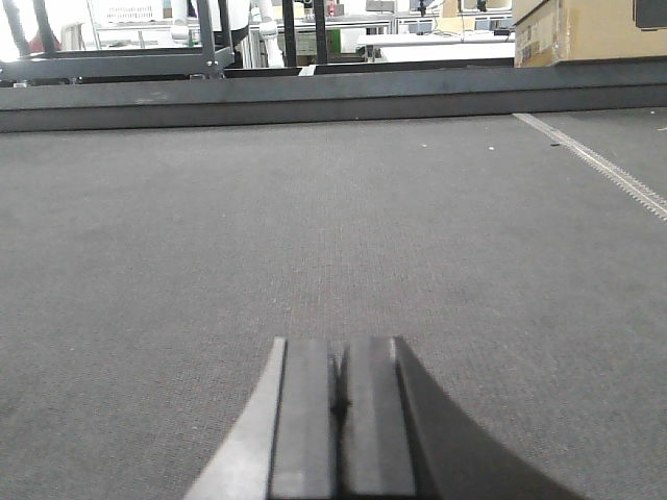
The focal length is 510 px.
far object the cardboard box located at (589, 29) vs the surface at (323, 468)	cardboard box located at (589, 29)
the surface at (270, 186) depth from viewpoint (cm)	61.9
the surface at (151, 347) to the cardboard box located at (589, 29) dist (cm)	80.8
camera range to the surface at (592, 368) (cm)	31.0
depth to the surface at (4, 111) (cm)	90.0
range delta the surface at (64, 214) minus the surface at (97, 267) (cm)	11.6
